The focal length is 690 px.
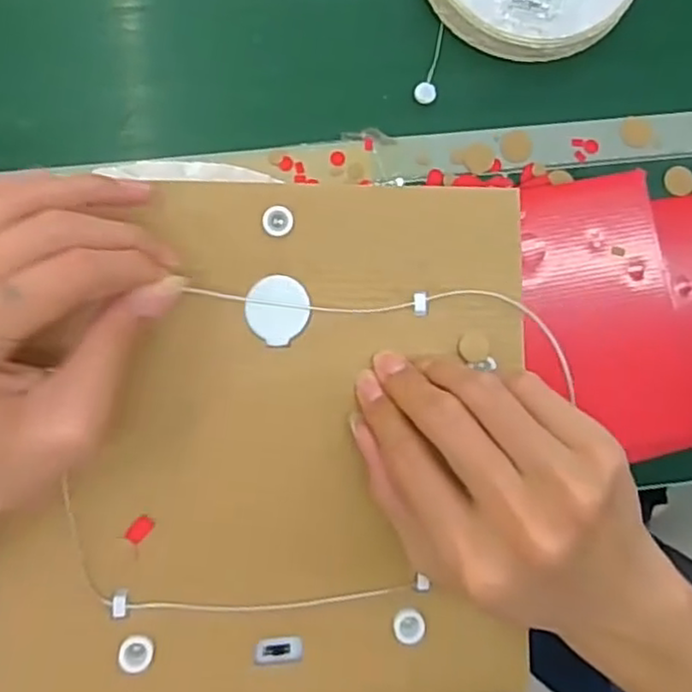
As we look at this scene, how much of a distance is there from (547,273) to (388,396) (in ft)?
1.118

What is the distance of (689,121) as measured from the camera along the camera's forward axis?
62.9 cm

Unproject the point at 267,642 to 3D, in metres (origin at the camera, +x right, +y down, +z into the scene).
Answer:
(-0.032, 0.115, 0.313)

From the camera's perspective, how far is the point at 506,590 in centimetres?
24.2

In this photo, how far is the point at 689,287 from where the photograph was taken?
64.4cm

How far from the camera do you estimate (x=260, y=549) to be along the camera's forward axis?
30.6cm

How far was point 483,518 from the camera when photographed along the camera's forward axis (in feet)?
0.815

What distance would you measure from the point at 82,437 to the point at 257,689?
0.142 meters

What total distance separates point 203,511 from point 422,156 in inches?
16.83

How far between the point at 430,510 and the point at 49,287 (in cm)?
15.0

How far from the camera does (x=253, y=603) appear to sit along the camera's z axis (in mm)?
309

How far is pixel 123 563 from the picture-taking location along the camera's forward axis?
0.294 metres

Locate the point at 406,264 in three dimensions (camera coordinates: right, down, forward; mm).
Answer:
(27, -40, 300)

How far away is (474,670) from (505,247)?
183mm

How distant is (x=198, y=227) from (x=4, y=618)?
0.545 feet

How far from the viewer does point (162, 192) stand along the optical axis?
0.269m

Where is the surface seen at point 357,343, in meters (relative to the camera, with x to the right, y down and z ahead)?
(0.006, -0.006, 0.299)

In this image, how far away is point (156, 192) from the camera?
268mm
